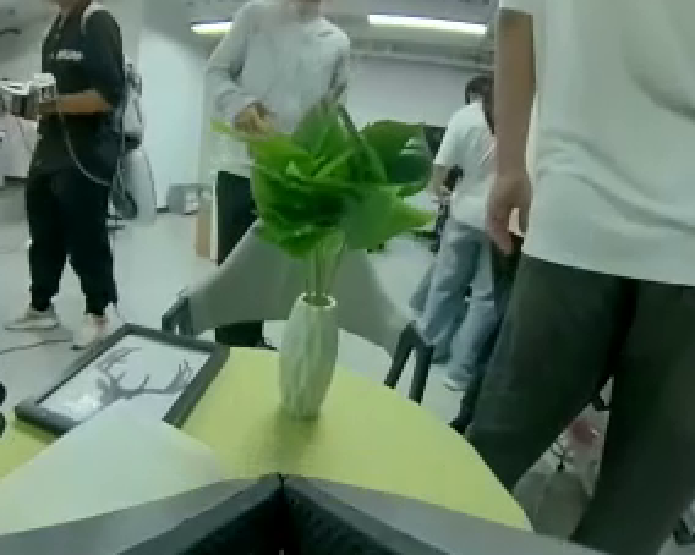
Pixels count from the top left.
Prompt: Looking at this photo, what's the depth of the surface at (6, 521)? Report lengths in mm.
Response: 152 mm

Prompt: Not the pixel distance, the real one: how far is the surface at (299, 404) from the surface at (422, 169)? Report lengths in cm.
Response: 24.3 cm

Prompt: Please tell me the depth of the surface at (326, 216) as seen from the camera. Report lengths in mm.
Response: 237 mm

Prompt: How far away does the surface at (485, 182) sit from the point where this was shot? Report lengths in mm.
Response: 1598 mm

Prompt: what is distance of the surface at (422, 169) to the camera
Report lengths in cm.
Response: 28.8 cm

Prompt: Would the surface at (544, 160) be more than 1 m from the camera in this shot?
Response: No

